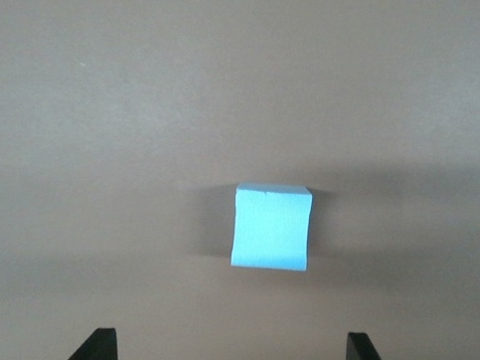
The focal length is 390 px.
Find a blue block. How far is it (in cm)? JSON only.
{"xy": [272, 212], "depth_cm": 30.1}
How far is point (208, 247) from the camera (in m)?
0.365
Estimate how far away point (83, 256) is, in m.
0.367
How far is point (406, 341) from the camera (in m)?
0.376
